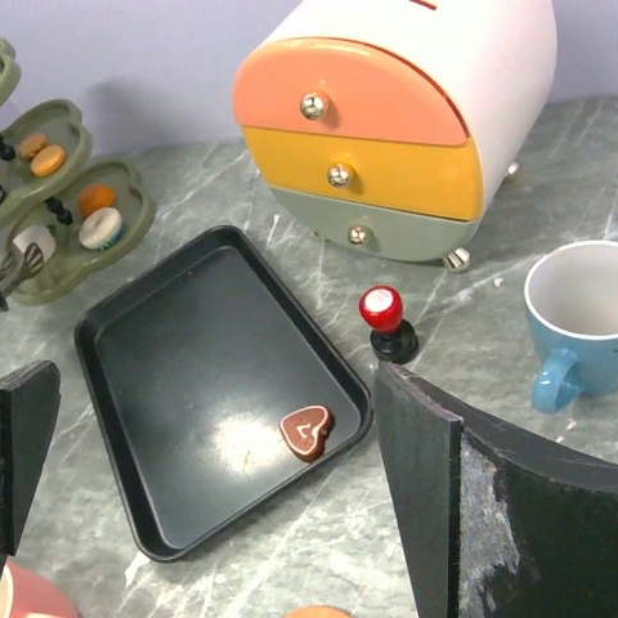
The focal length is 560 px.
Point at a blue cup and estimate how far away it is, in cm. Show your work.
Location: (599, 286)
Opposite edges: (594, 241), (605, 393)
Size in the image = √((605 - 594)² + (393 - 241)²) = 152 px
Physical size ≈ 11.0 cm
Depth = focal length × physical size / size in the image = 560 × 11.0 / 152 = 40.5 cm
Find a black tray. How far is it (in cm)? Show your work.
Location: (207, 354)
Opposite edges: (108, 452), (310, 318)
Size in the image = √((310 - 108)² + (452 - 318)²) = 242 px
Physical size ≈ 24.0 cm
Depth = focal length × physical size / size in the image = 560 × 24.0 / 242 = 55.5 cm
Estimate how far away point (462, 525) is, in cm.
9.0
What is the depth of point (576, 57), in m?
0.579
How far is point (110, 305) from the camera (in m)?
0.693
